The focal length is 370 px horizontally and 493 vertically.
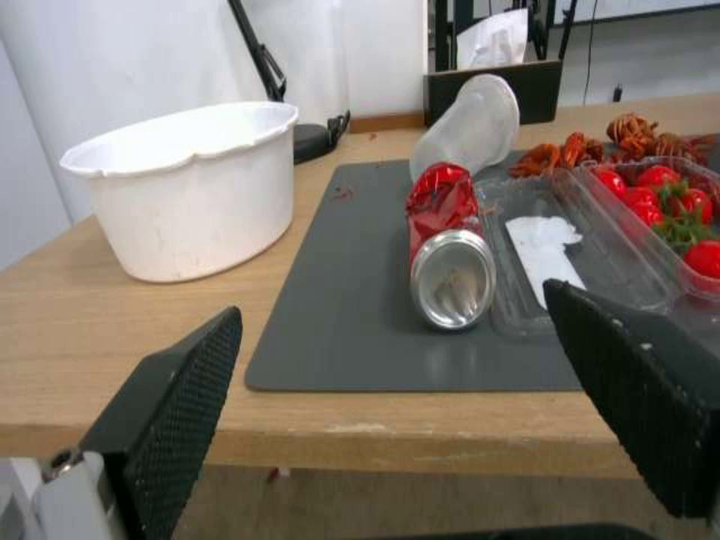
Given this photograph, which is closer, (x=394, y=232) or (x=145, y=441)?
(x=145, y=441)

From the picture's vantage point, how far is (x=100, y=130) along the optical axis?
0.857 metres

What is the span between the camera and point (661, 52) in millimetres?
2437

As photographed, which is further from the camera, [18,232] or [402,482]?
[402,482]

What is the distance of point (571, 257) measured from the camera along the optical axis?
0.292 meters

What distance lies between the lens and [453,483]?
103.9cm

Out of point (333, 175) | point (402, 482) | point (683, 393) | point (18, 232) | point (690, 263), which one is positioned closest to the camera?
point (683, 393)

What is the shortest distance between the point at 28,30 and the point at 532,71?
1.038 metres

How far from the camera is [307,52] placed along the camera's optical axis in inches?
29.84

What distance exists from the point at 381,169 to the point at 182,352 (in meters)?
0.474

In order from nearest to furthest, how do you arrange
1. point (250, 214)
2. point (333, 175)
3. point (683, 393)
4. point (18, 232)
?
point (683, 393), point (250, 214), point (333, 175), point (18, 232)

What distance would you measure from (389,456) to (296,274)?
171 mm

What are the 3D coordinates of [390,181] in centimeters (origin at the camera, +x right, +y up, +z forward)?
(4.2, 9.3, 49.4)

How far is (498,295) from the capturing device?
0.870 ft

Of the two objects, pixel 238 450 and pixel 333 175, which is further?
pixel 333 175

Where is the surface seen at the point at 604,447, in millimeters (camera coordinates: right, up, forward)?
(122, -65, 181)

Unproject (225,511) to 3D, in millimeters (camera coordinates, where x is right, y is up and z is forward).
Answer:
(-387, -516, 1054)

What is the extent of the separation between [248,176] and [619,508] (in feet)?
3.648

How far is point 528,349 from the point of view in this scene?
23.0cm

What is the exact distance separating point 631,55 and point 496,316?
3.029 meters

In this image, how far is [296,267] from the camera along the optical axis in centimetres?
34.5

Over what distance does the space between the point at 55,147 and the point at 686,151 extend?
119.4 cm

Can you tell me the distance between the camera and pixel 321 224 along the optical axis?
415mm
